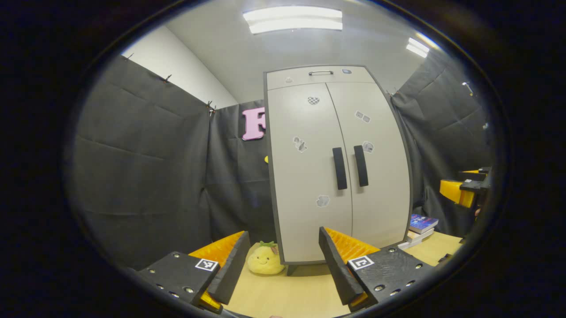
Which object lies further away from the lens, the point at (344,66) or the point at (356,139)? Ranking the point at (344,66) and the point at (356,139) by depth, the farther comes out as the point at (344,66).
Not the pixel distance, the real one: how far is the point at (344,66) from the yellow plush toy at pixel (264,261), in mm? The direct distance between the point at (344,66) and the yellow plush toy at pixel (264,261) works out to 1138 millimeters.
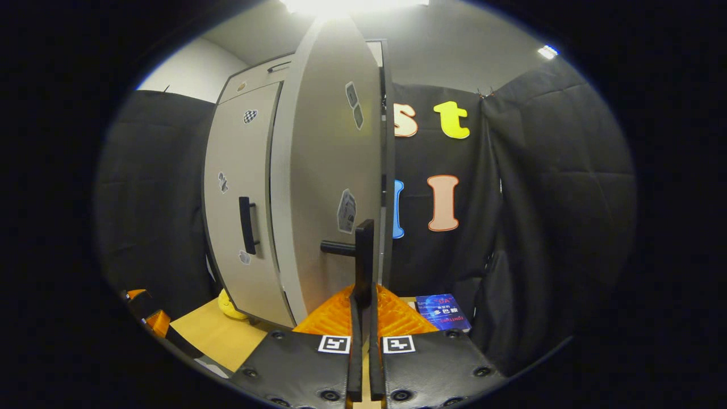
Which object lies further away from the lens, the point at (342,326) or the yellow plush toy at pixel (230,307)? Ranking the point at (342,326) and the yellow plush toy at pixel (230,307) by depth, the farther comes out as the yellow plush toy at pixel (230,307).
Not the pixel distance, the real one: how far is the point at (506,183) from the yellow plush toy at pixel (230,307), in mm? The direct distance between the point at (506,183) and the yellow plush toy at pixel (230,307) works out to 1164 millimeters.
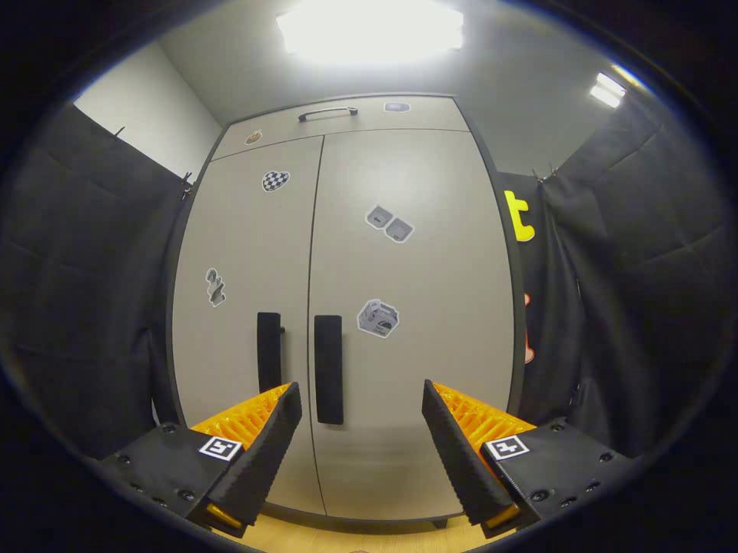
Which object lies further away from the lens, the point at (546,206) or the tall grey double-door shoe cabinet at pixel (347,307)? Ranking the point at (546,206) and the tall grey double-door shoe cabinet at pixel (347,307) by depth, the farther comes out as the point at (546,206).
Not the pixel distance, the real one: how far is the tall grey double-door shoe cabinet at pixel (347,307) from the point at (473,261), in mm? The direct distance between the tall grey double-door shoe cabinet at pixel (347,307) and the point at (473,261) works out to 156 millimeters.
